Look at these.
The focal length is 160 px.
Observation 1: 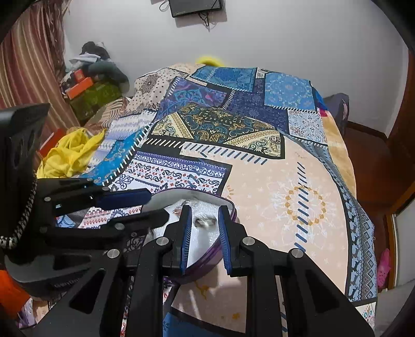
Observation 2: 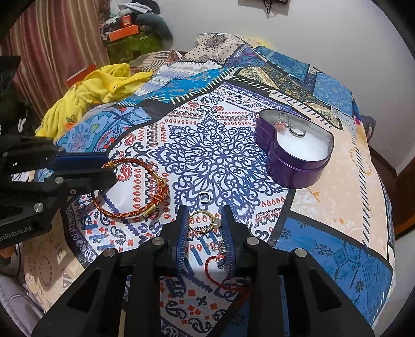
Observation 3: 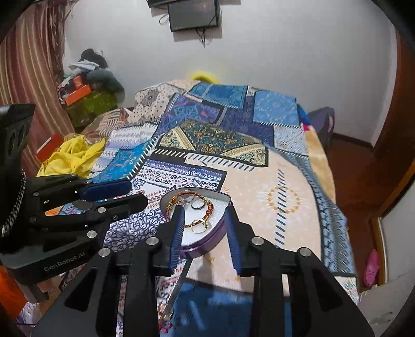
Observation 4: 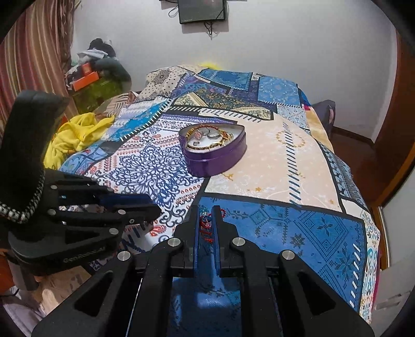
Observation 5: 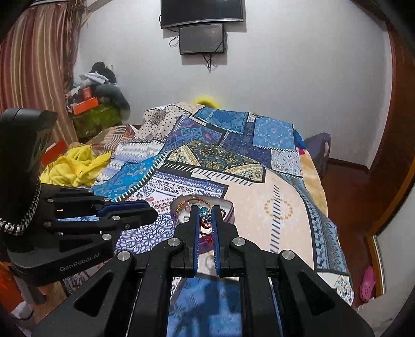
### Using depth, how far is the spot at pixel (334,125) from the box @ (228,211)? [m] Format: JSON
{"estimate_m": 1.645}

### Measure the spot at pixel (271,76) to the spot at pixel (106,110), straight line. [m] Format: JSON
{"estimate_m": 1.644}

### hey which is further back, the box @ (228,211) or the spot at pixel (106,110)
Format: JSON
{"estimate": "spot at pixel (106,110)"}

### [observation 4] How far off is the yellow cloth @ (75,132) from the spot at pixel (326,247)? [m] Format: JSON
{"estimate_m": 0.787}

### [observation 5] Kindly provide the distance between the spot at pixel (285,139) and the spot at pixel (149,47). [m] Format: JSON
{"estimate_m": 1.497}

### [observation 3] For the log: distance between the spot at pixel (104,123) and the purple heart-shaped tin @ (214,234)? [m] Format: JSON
{"estimate_m": 1.128}

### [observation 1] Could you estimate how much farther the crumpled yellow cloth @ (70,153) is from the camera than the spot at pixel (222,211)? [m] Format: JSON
{"estimate_m": 0.358}

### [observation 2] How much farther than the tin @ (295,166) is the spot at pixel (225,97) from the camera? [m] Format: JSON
{"estimate_m": 0.122}

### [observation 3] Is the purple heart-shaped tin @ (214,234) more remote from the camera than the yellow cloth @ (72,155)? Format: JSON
{"estimate": false}

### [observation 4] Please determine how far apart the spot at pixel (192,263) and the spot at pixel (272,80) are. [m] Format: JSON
{"estimate_m": 0.805}

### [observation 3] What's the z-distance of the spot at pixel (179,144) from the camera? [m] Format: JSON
{"estimate_m": 0.343}

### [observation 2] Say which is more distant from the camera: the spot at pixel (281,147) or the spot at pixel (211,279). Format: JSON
{"estimate": "spot at pixel (281,147)"}

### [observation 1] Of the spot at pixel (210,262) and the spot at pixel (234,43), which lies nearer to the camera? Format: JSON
{"estimate": "spot at pixel (210,262)"}

